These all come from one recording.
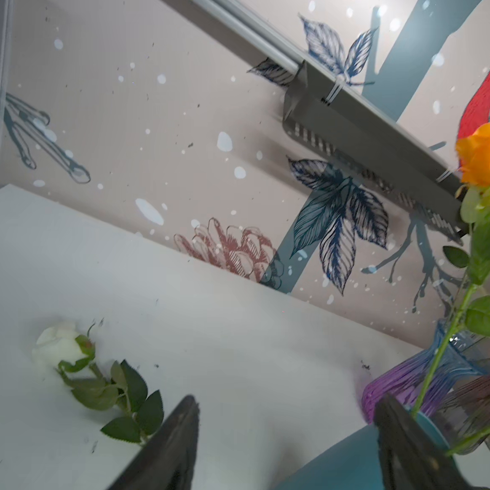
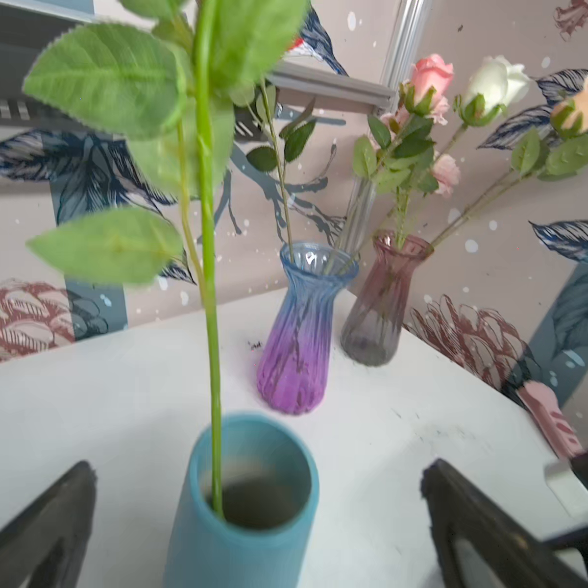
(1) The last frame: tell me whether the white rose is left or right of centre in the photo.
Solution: right
